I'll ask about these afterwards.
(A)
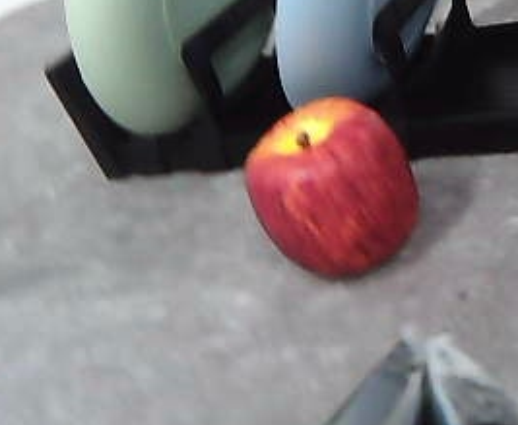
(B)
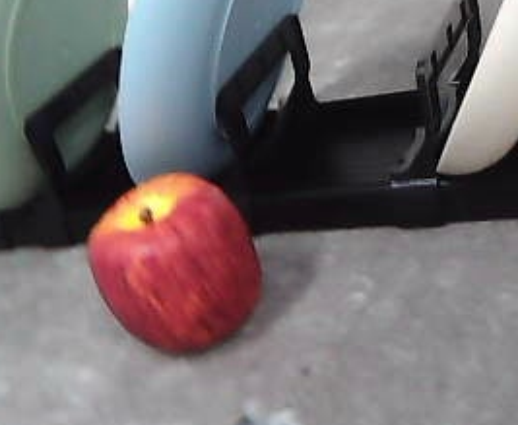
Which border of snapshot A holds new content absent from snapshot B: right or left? left
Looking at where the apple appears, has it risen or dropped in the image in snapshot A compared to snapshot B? risen
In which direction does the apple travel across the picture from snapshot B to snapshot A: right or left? right
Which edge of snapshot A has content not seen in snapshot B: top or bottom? bottom
